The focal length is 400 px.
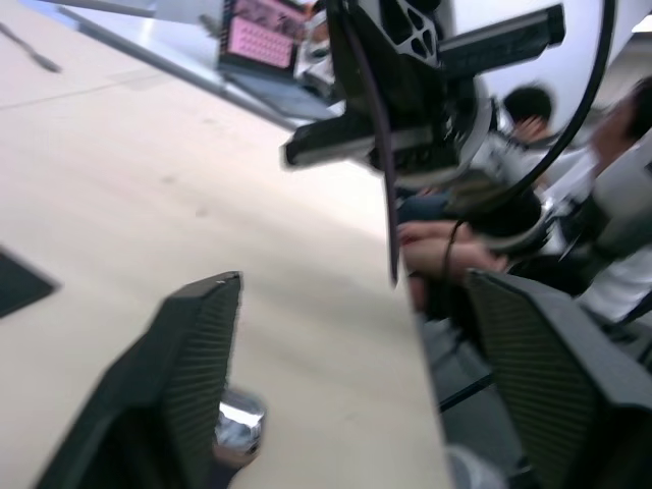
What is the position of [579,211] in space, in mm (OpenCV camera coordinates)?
(224, -29, 343)

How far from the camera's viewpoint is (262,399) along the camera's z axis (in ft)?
0.68

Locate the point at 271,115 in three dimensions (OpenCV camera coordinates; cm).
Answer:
(-10.2, -25.2, 78.1)

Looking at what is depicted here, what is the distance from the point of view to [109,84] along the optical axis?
498 millimetres

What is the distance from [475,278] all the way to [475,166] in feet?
0.61

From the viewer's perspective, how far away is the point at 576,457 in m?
0.06

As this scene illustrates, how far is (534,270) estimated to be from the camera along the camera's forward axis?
1.145ft

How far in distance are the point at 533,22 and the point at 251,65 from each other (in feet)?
2.95

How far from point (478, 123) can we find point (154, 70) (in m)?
0.65

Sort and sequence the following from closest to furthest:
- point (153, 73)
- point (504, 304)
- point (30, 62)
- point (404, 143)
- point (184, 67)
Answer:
point (504, 304) < point (404, 143) < point (30, 62) < point (153, 73) < point (184, 67)

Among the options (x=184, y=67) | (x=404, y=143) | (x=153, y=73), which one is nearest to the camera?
(x=404, y=143)

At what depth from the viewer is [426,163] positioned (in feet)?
0.59

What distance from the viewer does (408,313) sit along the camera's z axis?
35.7 centimetres

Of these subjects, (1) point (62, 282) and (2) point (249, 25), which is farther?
(2) point (249, 25)

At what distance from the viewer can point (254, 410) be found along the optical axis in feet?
0.63

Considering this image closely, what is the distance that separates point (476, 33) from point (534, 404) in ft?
0.48

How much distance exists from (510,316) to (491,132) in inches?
8.40

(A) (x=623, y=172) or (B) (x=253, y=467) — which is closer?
(B) (x=253, y=467)

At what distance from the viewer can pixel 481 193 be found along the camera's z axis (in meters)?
0.28

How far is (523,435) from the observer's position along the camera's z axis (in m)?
0.07

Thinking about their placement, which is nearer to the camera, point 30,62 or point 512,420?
point 512,420

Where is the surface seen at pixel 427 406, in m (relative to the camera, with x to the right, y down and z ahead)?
(0.070, 0.109, 0.265)
